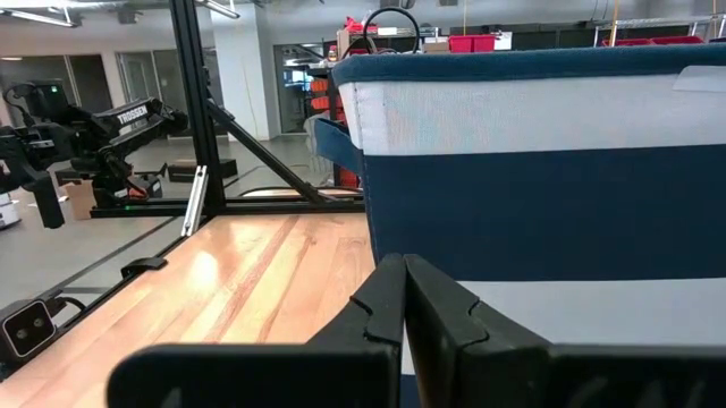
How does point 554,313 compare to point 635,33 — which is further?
point 635,33

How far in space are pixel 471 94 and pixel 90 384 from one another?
16.30 inches

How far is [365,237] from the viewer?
0.610m

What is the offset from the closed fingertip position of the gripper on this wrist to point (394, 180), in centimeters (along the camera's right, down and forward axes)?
(0.1, -2.8, 3.3)

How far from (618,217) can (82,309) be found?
549mm

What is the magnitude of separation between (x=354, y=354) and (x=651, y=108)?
0.145 m

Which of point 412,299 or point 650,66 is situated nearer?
point 412,299

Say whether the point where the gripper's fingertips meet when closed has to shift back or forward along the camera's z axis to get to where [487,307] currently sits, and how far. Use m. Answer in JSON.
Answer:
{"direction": "back", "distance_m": 0.040}

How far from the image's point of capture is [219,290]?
47.7cm

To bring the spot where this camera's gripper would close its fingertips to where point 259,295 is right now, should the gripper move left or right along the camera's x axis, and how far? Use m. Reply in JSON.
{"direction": "left", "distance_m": 0.144}

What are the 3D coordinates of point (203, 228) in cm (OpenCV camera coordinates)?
(-30.2, 4.5, 68.6)

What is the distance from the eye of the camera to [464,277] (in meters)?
0.154

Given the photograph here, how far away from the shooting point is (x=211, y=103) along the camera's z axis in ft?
2.263

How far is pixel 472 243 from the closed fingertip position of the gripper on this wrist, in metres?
0.051

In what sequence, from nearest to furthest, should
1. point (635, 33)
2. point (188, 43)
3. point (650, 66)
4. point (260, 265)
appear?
point (650, 66)
point (260, 265)
point (188, 43)
point (635, 33)

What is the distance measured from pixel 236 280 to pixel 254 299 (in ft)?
0.203

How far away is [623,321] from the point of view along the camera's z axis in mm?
168

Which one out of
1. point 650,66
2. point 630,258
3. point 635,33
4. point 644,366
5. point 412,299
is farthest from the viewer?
point 635,33

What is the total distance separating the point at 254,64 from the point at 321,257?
12.537ft

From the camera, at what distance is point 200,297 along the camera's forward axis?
46.5 centimetres

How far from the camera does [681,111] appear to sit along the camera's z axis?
0.416 ft

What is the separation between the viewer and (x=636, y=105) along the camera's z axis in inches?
4.98

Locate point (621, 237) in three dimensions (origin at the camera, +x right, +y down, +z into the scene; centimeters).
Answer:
(10.3, 1.3, 14.6)

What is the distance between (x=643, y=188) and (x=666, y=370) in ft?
0.432

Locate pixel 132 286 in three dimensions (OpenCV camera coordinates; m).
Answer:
(-0.318, 0.112, 0.497)

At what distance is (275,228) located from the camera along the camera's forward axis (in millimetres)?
668

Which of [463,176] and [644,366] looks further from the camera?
[463,176]
